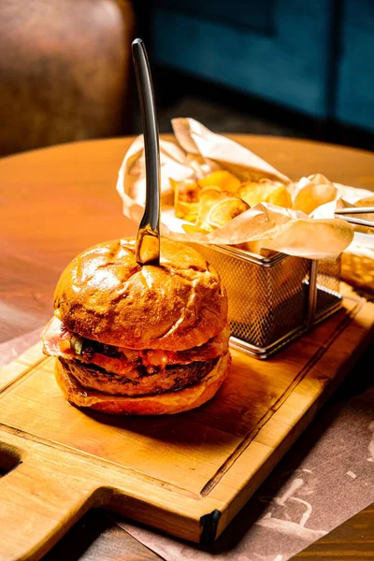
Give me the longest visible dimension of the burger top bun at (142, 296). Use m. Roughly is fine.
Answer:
0.11 m
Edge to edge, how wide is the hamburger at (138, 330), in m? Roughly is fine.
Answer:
0.12 m
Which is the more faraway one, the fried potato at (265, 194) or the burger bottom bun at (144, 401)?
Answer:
the fried potato
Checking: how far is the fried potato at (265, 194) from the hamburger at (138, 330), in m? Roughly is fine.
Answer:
0.19 m
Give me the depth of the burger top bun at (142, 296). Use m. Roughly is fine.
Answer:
0.71 m
